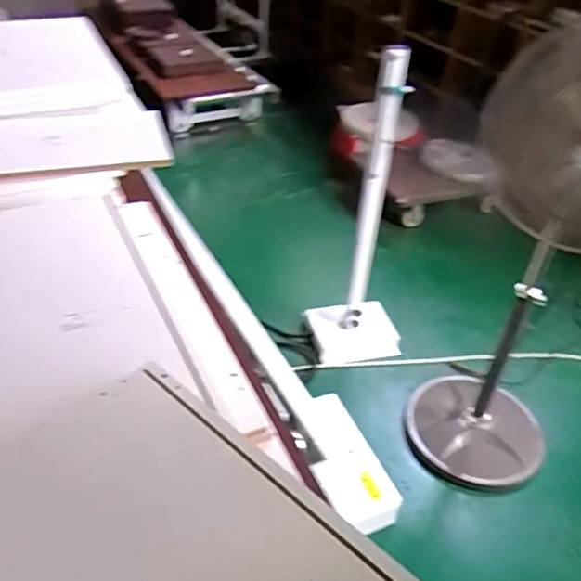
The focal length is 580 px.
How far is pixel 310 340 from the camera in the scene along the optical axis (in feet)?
6.573

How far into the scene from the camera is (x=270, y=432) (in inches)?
33.24

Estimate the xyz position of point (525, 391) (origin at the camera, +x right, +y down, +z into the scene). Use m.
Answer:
(0.802, 0.343, 1.972)

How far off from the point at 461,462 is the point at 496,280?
888mm

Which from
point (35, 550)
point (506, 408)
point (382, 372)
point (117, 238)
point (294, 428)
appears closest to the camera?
point (35, 550)

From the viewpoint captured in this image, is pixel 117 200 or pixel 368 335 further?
pixel 368 335

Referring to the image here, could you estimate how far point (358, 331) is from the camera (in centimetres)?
199.5

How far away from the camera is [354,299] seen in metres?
1.967

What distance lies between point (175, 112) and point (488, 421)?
6.511ft

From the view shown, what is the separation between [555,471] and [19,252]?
1.772m

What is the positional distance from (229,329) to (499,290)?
4.837ft

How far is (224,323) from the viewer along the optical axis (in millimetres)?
1210

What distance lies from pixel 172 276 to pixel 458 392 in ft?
3.514

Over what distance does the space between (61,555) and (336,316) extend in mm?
1435

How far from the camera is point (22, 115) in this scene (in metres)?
1.391

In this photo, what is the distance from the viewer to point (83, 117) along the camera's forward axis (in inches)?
55.68

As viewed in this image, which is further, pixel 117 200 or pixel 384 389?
pixel 384 389

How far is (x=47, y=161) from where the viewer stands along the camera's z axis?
140.3 centimetres

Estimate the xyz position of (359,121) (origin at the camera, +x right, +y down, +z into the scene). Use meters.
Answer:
(0.310, -0.759, 2.593)

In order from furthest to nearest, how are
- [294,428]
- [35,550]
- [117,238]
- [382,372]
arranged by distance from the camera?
[382,372]
[117,238]
[294,428]
[35,550]

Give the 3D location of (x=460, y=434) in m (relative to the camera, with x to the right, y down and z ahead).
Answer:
(0.507, 0.430, 1.722)

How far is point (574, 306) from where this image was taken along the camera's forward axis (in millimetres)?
2187

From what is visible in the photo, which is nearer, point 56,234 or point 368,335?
point 56,234
